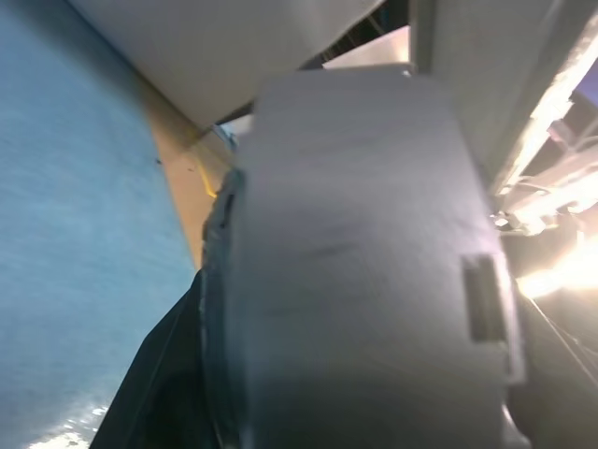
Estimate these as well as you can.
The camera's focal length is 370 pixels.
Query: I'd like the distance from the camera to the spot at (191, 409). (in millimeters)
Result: 62
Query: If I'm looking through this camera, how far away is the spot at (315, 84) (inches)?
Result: 2.7
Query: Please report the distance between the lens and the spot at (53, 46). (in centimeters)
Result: 35.8
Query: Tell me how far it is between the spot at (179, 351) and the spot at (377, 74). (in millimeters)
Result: 62
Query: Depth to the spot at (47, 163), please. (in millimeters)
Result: 254
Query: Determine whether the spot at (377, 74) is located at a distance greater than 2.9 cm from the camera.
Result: Yes.
